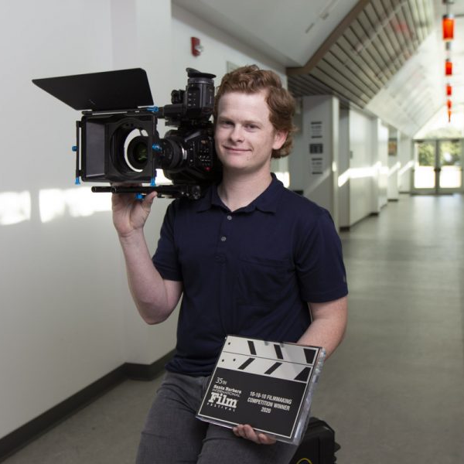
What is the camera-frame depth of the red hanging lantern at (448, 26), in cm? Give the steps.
Edge pixels: (448, 15), (448, 41)
Real size across the line of sight ~ 38.4 cm
Size in pixels = 41 - 15 = 26 px
Focal length ~ 620 px
Distance from the camera = focal length * real size / size in pixels = 620 * 38.4 / 26 = 915.7 cm
